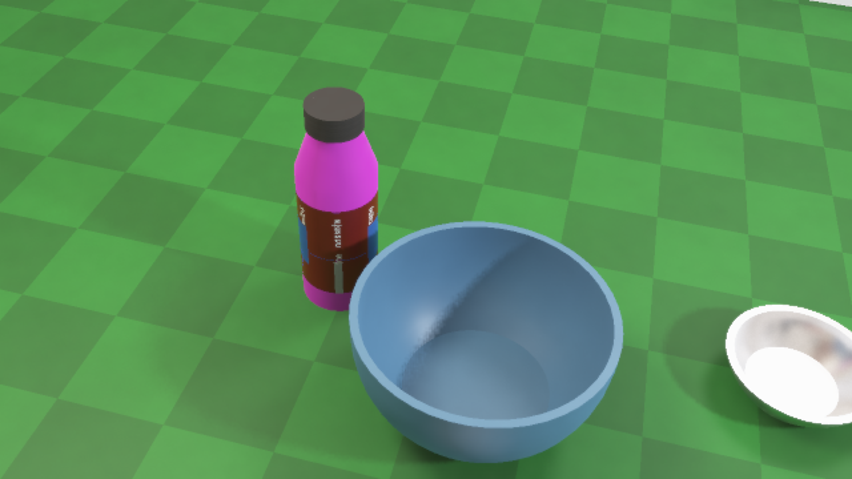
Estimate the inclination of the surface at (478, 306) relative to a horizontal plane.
54 deg
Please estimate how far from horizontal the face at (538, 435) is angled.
86 deg
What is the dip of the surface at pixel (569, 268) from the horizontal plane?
88 deg
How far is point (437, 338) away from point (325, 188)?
107 mm
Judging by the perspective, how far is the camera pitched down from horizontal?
43 deg
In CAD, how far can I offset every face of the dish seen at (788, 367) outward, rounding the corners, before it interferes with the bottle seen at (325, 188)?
196 mm
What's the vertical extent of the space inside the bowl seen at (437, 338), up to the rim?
58 mm
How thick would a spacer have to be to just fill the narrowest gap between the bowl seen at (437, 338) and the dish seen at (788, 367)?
73 mm
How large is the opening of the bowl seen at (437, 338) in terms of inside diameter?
122 mm
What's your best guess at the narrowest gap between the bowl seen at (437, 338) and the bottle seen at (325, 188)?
22 mm
